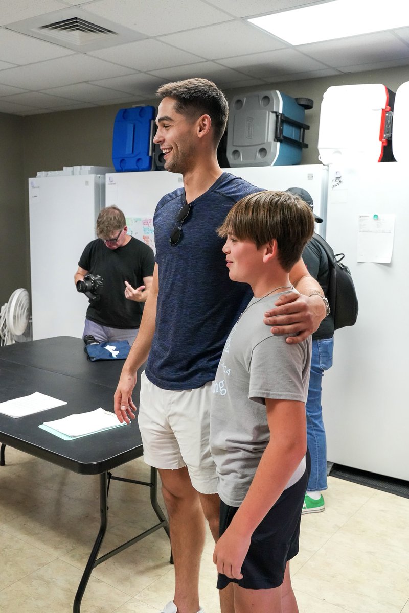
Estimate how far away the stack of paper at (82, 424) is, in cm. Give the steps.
Edges: (39, 427), (125, 424)
Actual size ≈ 32.2 cm
Size in pixels = √((125 - 39)² + (427 - 424)²) = 86 px
Focal length ≈ 560 px
Depth = focal length × actual size / size in pixels = 560 × 32.2 / 86 = 209.7 cm
